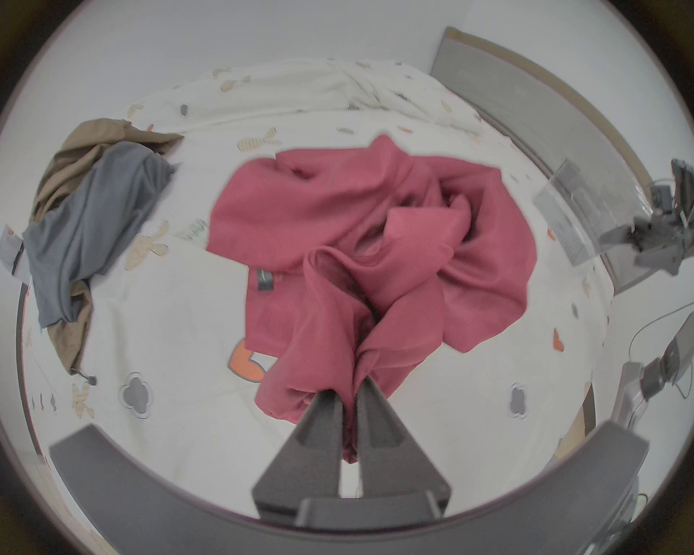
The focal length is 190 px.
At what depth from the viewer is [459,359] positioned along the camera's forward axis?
0.172 metres

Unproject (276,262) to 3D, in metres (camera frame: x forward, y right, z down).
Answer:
(0.139, -0.054, -0.012)

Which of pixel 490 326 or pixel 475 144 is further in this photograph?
pixel 475 144

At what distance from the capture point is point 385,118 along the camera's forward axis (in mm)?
371

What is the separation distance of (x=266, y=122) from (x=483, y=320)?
1.651 feet

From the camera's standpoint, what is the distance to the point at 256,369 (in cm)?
14.8

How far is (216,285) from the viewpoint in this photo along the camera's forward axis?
171 millimetres

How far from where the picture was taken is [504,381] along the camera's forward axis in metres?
0.165

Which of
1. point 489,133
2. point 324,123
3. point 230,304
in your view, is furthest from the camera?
point 489,133

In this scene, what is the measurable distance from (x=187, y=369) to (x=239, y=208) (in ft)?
0.519

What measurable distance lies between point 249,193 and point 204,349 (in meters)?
0.148

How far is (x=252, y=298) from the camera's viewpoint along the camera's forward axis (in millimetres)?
168

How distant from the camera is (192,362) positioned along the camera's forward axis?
0.139 m

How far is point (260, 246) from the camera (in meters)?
0.136

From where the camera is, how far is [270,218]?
0.422 ft

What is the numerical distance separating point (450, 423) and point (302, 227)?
22.9 centimetres

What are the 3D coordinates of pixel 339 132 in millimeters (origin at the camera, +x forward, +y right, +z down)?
(312, -15, -286)

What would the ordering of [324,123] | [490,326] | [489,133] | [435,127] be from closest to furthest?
[490,326]
[324,123]
[435,127]
[489,133]

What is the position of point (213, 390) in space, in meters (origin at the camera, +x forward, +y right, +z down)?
(0.133, -0.122, 0.103)

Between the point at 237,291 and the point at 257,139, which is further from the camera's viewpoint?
the point at 257,139

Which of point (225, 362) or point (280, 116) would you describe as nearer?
point (225, 362)

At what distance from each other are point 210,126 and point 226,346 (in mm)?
498

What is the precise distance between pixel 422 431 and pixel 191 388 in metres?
0.224
